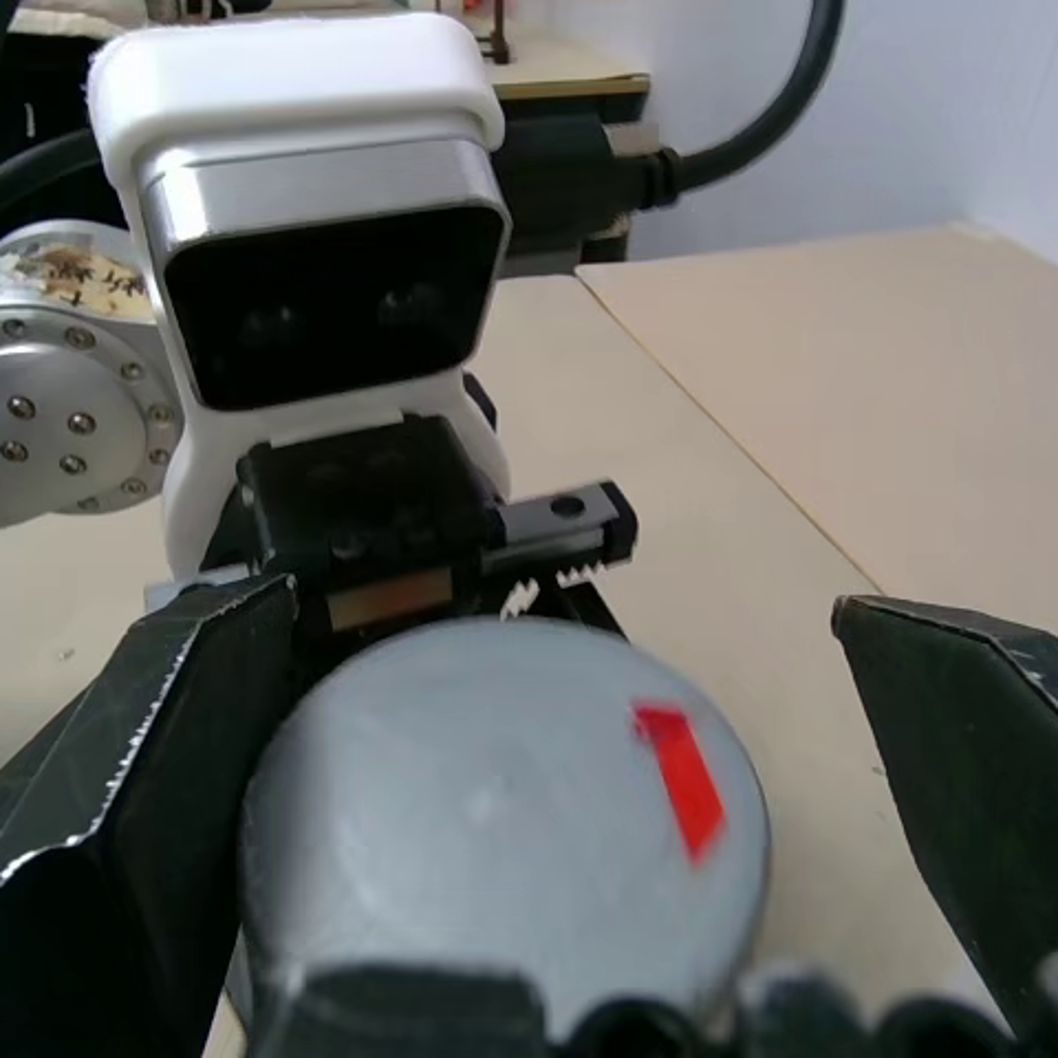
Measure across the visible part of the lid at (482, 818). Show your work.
Real span ≈ 4.6 cm
Edges: (255, 780), (768, 866)
Span in the image = √((768 - 255)² + (866 - 780)²) = 520 px
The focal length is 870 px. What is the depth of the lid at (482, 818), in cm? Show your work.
Depth = focal length × real span / span in the image = 870 × 4.6 / 520 = 7.7 cm
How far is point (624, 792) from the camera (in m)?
0.079
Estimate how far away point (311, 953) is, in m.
0.066
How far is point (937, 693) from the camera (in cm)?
8.1
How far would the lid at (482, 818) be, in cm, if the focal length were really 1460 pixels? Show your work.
Depth = focal length × real span / span in the image = 1460 × 4.6 / 520 = 12.9 cm
